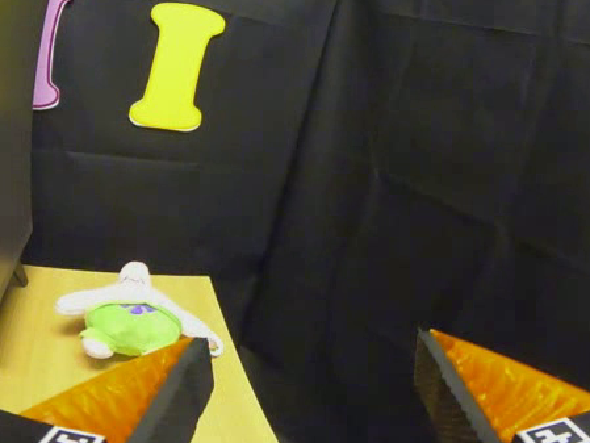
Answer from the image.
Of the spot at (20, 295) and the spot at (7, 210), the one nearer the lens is the spot at (7, 210).
